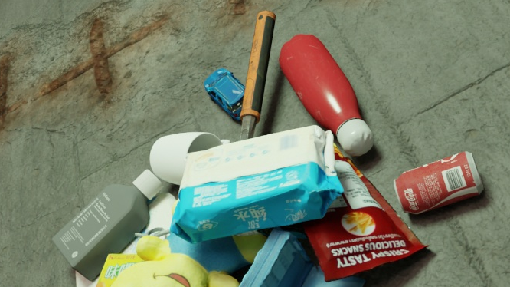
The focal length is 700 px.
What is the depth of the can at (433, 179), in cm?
83.9
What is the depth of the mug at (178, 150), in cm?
104.9
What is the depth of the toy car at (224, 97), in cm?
111.0
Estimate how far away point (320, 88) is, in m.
0.951
